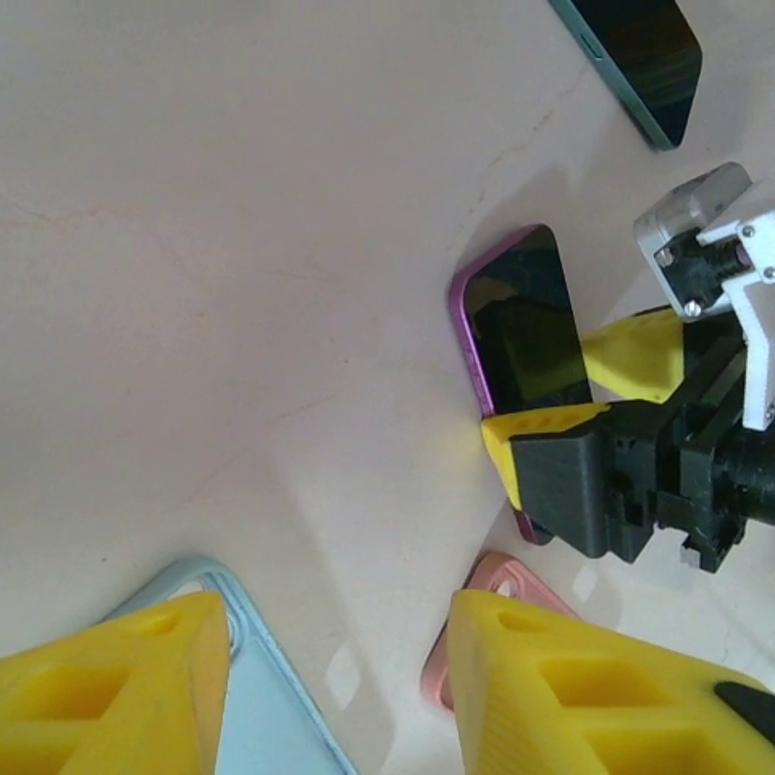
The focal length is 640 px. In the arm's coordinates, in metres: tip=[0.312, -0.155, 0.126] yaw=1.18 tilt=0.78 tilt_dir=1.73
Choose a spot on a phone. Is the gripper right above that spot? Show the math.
Phone: pixel (640, 44)
Spot straight below the gripper: (85, 492)
Gap right in the picture ~ 0.286 m
Gap up in the picture ~ 0.193 m
Picture right, in the arm's axes = (cos(yaw), sin(yaw)) = (cos(1.18), sin(1.18)) = (0.381, 0.925)
Picture up, in the arm's axes = (-sin(yaw), cos(yaw)) = (-0.925, 0.381)
Move = gap right * picture right + gap up * picture up = 0.286 * (0.381, 0.925) + 0.193 * (-0.925, 0.381) = (-0.070, 0.338) m
Goal = tip + move = (0.312, -0.155) + (-0.070, 0.338) = (0.242, 0.183) m
Distance to move = sqrt((-0.070)**2 + 0.338**2) = 0.345 m
Lined up (within 0.02 m)? 0.345 >= 0.02, so no
